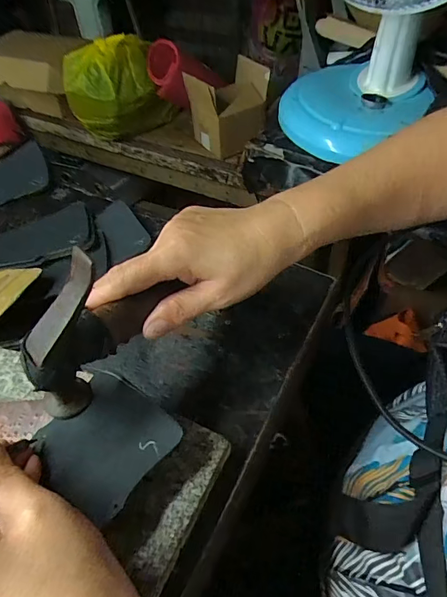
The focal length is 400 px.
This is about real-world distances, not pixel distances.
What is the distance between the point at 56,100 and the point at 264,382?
1120 mm

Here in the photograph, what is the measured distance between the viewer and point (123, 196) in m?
1.297

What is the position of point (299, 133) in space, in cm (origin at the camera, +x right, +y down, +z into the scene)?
(12.5, -26.9, 65.2)

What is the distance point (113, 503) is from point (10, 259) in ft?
0.913

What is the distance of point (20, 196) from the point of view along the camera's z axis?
1.593 feet

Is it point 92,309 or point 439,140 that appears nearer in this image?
point 92,309

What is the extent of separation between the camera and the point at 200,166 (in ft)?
3.311

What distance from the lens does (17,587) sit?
6.12 inches

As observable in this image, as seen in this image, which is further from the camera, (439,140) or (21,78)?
(21,78)

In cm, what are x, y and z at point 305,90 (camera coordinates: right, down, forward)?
(14.1, -35.9, 68.7)

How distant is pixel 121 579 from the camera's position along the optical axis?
176 millimetres

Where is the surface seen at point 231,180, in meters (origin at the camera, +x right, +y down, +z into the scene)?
(0.020, -0.290, 0.977)

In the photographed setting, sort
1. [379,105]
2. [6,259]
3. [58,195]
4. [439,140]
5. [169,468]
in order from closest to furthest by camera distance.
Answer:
1. [169,468]
2. [439,140]
3. [6,259]
4. [58,195]
5. [379,105]

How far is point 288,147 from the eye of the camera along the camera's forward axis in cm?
66.1

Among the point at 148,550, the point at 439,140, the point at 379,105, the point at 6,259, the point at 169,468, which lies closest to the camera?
the point at 148,550

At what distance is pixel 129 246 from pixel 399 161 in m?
0.259

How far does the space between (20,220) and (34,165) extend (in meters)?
0.092

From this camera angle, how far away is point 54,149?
1282 millimetres

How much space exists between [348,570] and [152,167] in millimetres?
1005

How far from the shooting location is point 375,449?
0.337m

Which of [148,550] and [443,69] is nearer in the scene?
[148,550]

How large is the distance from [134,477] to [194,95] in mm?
898

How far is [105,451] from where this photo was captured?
246 mm
